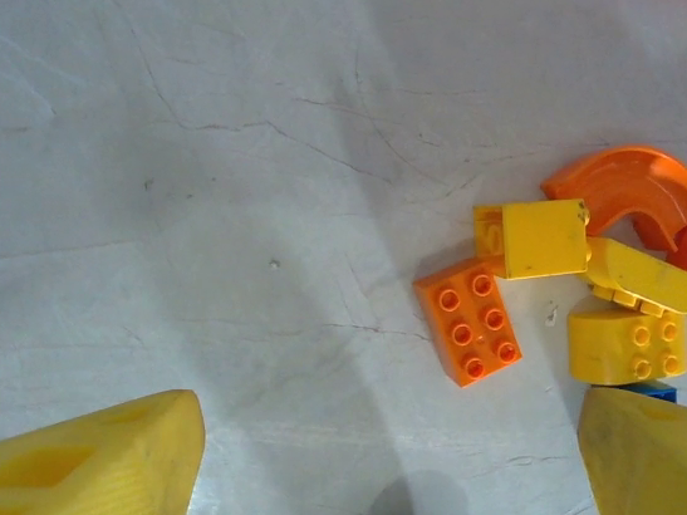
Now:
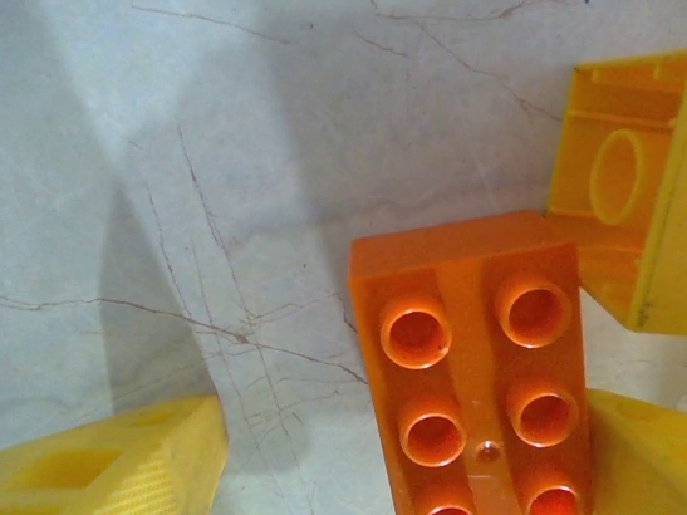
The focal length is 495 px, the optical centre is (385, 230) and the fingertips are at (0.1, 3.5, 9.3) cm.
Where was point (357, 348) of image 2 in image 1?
[422, 322]
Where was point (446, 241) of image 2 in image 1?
[448, 272]
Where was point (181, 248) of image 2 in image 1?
[350, 297]
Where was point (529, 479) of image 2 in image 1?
[496, 343]
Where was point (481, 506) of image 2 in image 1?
[483, 360]
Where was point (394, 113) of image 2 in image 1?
[418, 233]
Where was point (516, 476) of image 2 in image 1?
[491, 344]
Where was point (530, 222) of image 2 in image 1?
[473, 260]
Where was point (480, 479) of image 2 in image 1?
[480, 349]
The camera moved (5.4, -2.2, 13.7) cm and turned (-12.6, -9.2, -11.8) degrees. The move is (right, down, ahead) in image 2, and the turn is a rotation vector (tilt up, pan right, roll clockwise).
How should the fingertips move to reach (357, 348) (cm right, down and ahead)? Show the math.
In image 1: (422, 322)
Lens distortion: small
With the camera's turn undone = (422, 322) rotated by (12.6, 9.2, 11.8) degrees = (493, 227)
Parallax in x = 493 − 357 = 136 px
Pixels from centre = 493 − 385 = 108 px
Depth = (focal length × move right − pixels from centre × move ahead) / parallax = (495 × 5.4 − 108 × 13.7) / 136 = (2673 − 1479.6) / 136 = 1193.4 / 136 = 8.8 cm
Right of the camera = (x − centre x) × depth / focal length = (357 − 385) × 8.8 / 495 = -0.5 cm
Down from the camera = (y − centre y) × depth / focal length = (348 − 230) × 8.8 / 495 = 2.1 cm
Offset = (right, down, depth) − fingertips = (-0.5, 2.1, 8.8) − (0.1, 3.5, 9.3) = (-0.6, -1.4, -0.5) cm
Between the fingers? maybe
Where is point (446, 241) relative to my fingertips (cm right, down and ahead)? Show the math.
In image 1: (448, 272)
Lens distortion: small
With the camera's turn undone = (448, 272) rotated by (12.6, 9.2, 11.8) degrees = (532, 184)
Parallax in x = 532 − 446 = 86 px
Pixels from centre = 532 − 385 = 147 px
Depth = (focal length × move right − pixels from centre × move ahead) / parallax = (495 × 5.4 − 147 × 13.7) / 86 = (2673 − 2013.9) / 86 = 659.1 / 86 = 7.7 cm
Right of the camera = (x − centre x) × depth / focal length = (446 − 385) × 7.7 / 495 = 0.9 cm
Down from the camera = (y − centre y) × depth / focal length = (241 − 230) × 7.7 / 495 = 0.2 cm
Offset = (right, down, depth) − fingertips = (0.9, 0.2, 7.7) − (0.1, 3.5, 9.3) = (0.8, -3.3, -1.6) cm
Between the fingers? no
